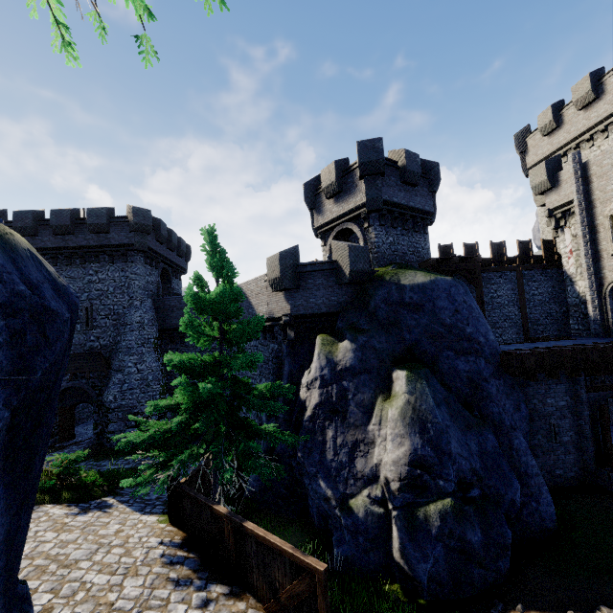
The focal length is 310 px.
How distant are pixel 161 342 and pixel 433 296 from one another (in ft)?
69.9

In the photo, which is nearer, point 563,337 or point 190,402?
point 190,402

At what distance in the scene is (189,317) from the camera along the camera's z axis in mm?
10586

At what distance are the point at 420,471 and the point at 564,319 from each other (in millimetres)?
18699

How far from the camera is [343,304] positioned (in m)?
15.0

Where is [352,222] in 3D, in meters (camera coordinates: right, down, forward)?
(2.76, -4.99, 18.23)

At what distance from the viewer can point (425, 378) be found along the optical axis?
36.9 ft

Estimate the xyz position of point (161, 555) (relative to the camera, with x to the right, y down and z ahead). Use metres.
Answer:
(-3.87, 6.62, 8.16)

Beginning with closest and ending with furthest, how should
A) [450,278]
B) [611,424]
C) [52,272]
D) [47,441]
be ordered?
[52,272] < [47,441] < [450,278] < [611,424]

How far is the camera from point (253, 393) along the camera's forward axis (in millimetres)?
10883

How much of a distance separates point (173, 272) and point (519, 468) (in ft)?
97.7

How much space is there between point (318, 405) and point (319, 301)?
5.14m

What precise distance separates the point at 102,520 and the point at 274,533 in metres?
5.90

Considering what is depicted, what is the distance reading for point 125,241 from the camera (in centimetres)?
2288

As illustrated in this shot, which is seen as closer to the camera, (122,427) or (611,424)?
(611,424)

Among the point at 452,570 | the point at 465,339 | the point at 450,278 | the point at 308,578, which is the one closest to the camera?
the point at 308,578

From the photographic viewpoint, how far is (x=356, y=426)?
37.8 feet

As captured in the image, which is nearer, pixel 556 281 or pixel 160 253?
pixel 556 281

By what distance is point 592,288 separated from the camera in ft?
59.2

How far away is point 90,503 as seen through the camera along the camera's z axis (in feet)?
34.6

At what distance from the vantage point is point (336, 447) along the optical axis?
11391 millimetres

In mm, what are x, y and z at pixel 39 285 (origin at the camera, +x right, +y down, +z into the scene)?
(-1795, -139, 2062)

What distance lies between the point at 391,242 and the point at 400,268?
2133 millimetres
